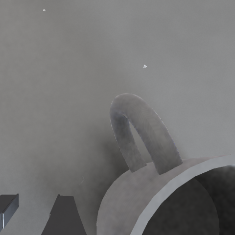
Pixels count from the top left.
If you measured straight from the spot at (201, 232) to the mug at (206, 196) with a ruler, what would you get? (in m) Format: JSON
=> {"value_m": 0.022}
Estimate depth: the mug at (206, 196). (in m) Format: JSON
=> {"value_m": 0.202}
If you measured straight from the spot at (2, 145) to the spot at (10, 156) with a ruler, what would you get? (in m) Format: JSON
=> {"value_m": 0.009}
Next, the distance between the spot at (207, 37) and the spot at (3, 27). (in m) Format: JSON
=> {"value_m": 0.142}
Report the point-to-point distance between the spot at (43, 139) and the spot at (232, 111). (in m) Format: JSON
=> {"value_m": 0.130}
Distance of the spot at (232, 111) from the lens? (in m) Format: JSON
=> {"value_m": 0.218}
